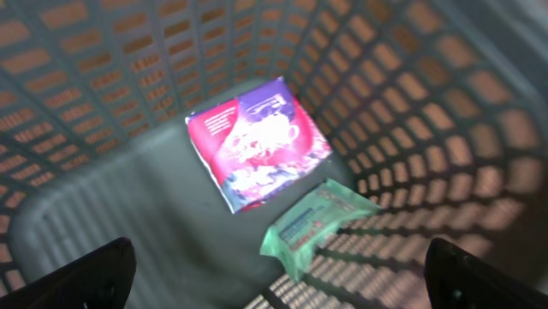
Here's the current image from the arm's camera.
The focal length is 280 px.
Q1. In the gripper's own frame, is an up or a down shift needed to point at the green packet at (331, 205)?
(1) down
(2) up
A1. 1

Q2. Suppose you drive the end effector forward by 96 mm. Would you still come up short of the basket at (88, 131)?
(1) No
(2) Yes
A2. 2

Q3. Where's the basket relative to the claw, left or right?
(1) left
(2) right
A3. 1

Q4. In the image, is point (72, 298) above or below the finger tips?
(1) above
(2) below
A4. 2

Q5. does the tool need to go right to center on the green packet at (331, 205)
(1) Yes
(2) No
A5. 1

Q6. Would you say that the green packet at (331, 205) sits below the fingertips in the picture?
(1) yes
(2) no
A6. 2

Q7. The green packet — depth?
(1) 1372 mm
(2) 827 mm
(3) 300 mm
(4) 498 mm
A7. 3

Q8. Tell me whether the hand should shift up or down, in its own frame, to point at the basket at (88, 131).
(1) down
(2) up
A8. 1

